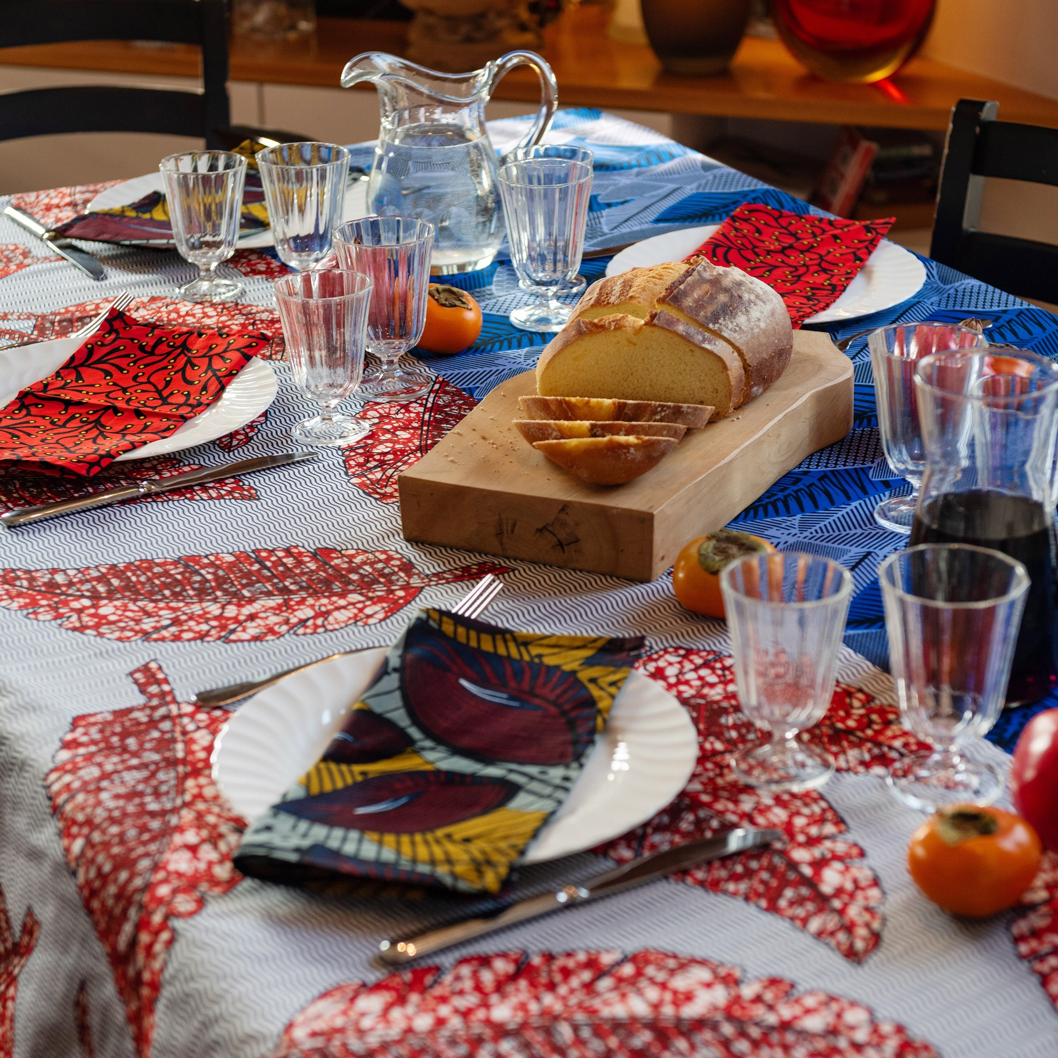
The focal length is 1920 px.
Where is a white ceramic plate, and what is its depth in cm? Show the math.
Location: (584, 816)
Endpoints: (220, 731), (690, 773)
Size in the image = √((690 - 220)² + (773 - 731)²) = 472 px
Actual size ≈ 25.4 cm
Depth = focal length × actual size / size in the image = 1920 × 25.4 / 472 = 103.3 cm
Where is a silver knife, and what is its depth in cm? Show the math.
Location: (581, 893)
Endpoints: (378, 957), (781, 833)
Size in the image = √((781 - 378)² + (957 - 833)²) = 422 px
Actual size ≈ 21.2 cm
Depth = focal length × actual size / size in the image = 1920 × 21.2 / 422 = 96.5 cm
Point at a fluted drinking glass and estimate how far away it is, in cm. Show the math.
Location: (784, 659)
Endpoints: (780, 790), (786, 551)
Size in the image = √((786 - 780)² + (790 - 551)²) = 239 px
Actual size ≈ 12.7 cm
Depth = focal length × actual size / size in the image = 1920 × 12.7 / 239 = 102.0 cm
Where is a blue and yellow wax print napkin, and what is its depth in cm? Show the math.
Location: (447, 760)
Endpoints: (260, 877), (641, 639)
Size in the image = √((641 - 260)² + (877 - 639)²) = 449 px
Actual size ≈ 24.2 cm
Depth = focal length × actual size / size in the image = 1920 × 24.2 / 449 = 103.5 cm
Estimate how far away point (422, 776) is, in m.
1.02
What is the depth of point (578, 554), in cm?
127.5
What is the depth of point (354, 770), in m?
1.02
